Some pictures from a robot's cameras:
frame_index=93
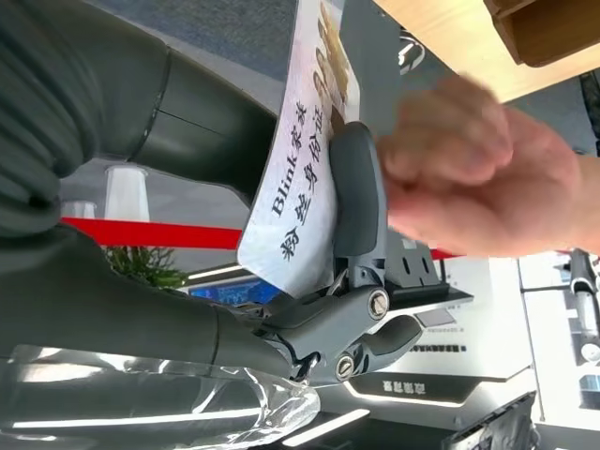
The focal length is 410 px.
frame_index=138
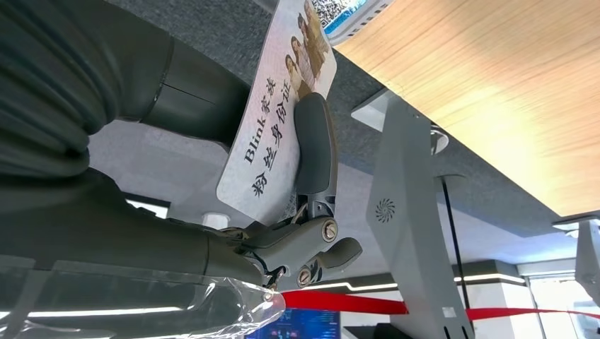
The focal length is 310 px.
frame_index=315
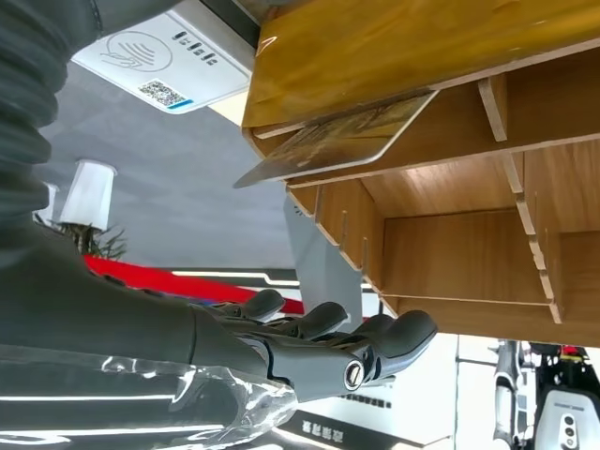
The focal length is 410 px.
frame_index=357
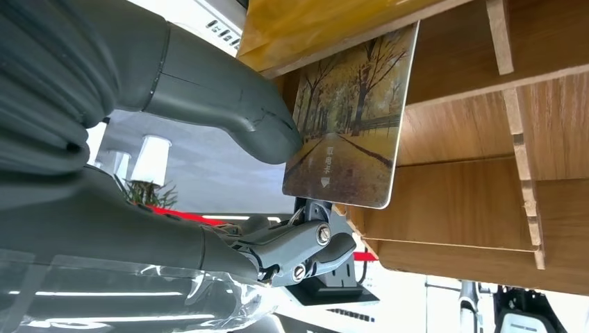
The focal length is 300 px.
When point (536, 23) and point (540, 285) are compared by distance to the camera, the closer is point (536, 23).
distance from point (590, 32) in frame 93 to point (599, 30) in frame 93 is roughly 4 millimetres
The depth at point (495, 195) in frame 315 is 194 millimetres.
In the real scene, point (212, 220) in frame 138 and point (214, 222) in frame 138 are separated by 28 millimetres, point to point.
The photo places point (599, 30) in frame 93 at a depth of 172 millimetres.
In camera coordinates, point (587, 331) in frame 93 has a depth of 1573 millimetres.
